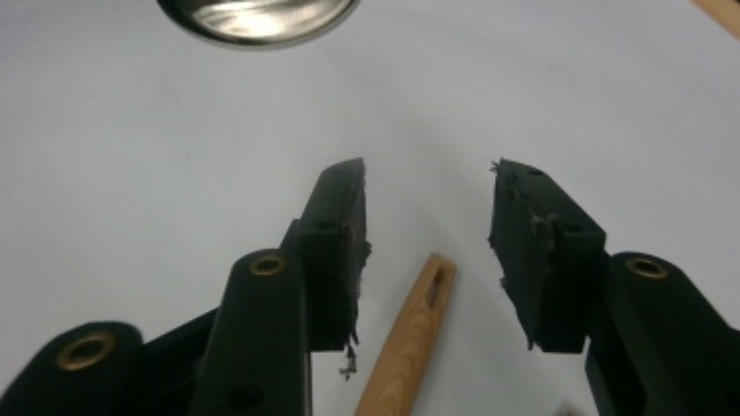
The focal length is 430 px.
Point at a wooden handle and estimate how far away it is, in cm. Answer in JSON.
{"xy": [394, 381], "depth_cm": 18.3}
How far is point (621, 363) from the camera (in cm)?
6.4
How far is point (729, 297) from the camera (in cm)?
23.2
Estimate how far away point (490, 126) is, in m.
0.264
